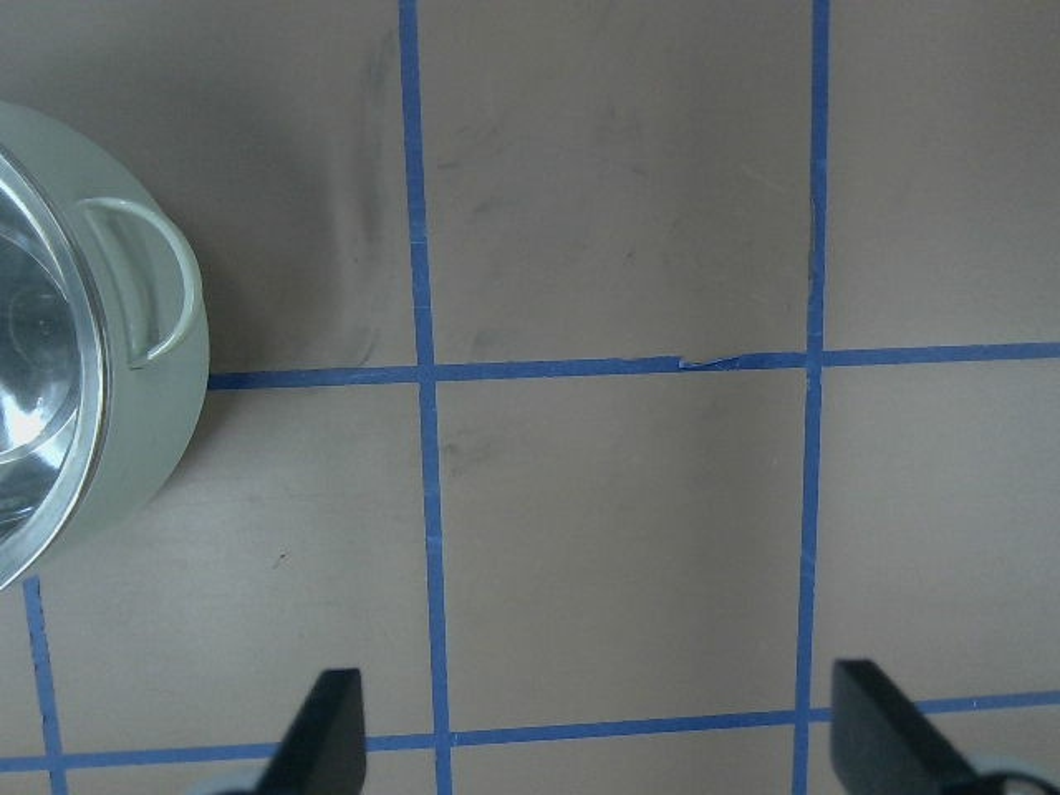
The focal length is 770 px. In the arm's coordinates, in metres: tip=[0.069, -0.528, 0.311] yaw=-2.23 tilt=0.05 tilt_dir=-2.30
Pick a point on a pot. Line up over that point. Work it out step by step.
Pot: pixel (105, 351)
Going straight down, the gripper lands at: (527, 444)
Gap right in the picture ≈ -0.179 m
Gap up in the picture ≈ 0.065 m
Picture right, in the arm's axes = (cos(yaw), sin(yaw)) = (cos(-2.23), sin(-2.23)) = (-0.612, -0.790)
Picture up, in the arm's axes = (-sin(yaw), cos(yaw)) = (0.790, -0.612)
Move = gap right · picture right + gap up · picture up = -0.179 · (-0.612, -0.790) + 0.065 · (0.790, -0.612) = (0.161, 0.102) m
Target = tip + move = (0.069, -0.528) + (0.161, 0.102) = (0.230, -0.426) m
Length of the move = √(0.161² + 0.102²) = 0.191 m
Lined up already (within 0.02 m)? 0.191 ≥ 0.02, so no
